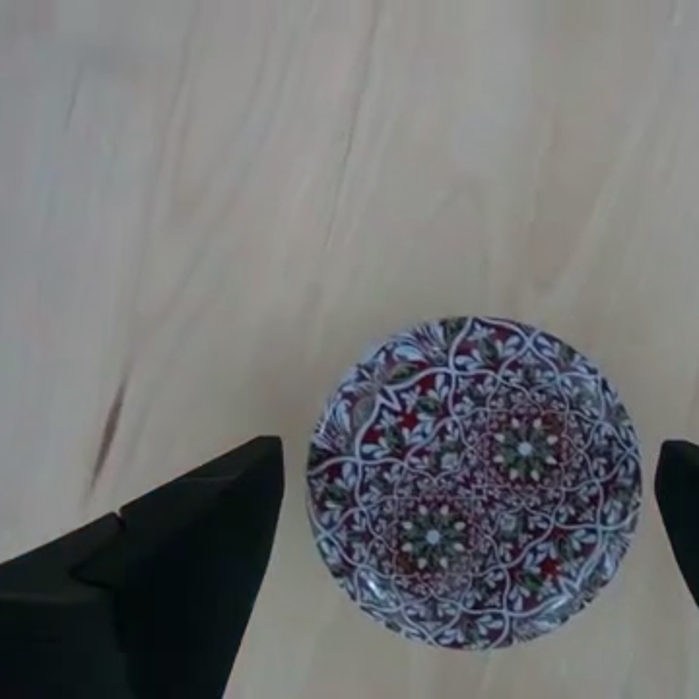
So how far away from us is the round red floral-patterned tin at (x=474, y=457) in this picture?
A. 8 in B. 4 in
B
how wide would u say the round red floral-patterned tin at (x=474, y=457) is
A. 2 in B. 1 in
A
